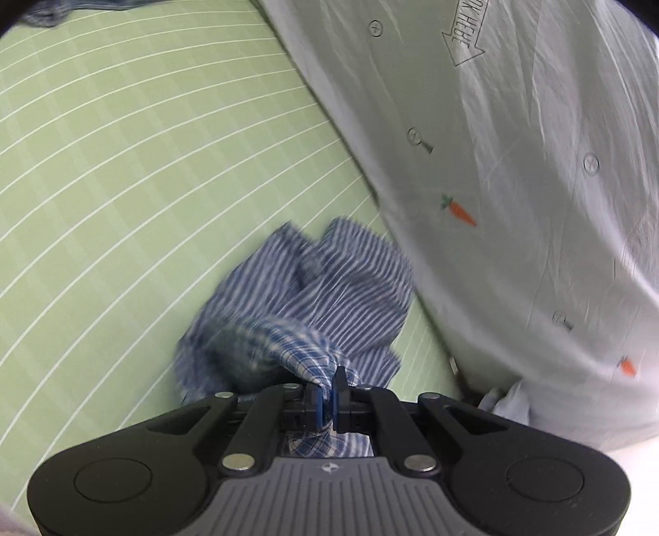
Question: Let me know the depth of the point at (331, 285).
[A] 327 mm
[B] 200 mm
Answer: [A] 327 mm

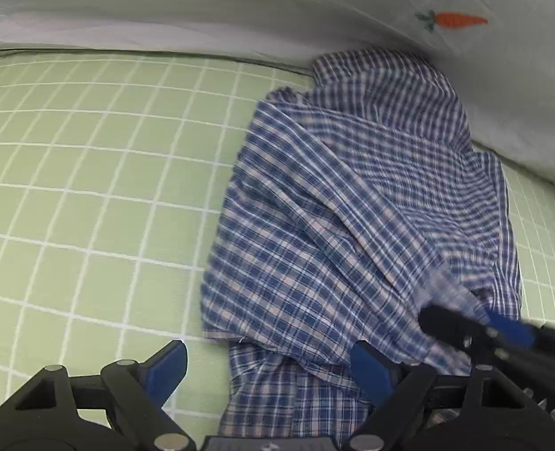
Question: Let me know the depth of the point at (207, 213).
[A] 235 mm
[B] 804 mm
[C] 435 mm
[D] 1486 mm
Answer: [A] 235 mm

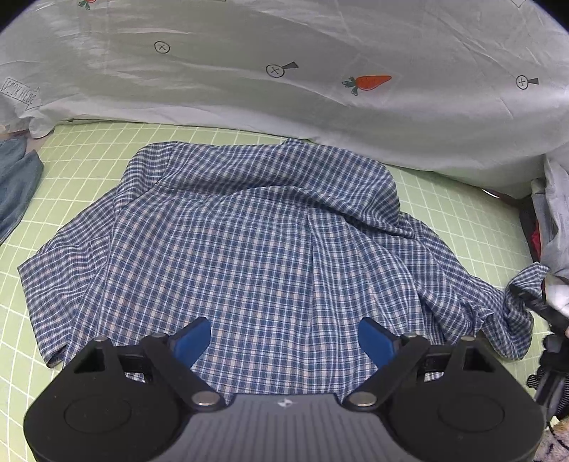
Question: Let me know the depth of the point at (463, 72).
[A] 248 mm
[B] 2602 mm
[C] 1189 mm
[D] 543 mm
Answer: [A] 248 mm

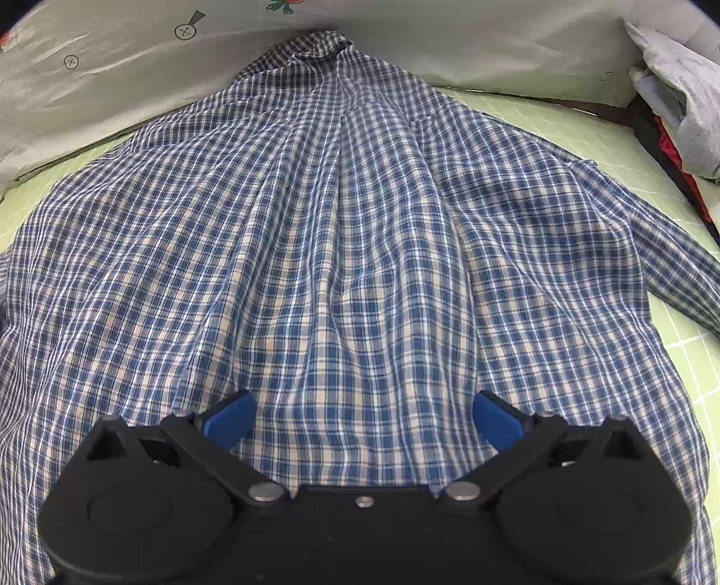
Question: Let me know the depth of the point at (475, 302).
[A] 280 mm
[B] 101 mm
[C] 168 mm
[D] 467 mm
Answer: [C] 168 mm

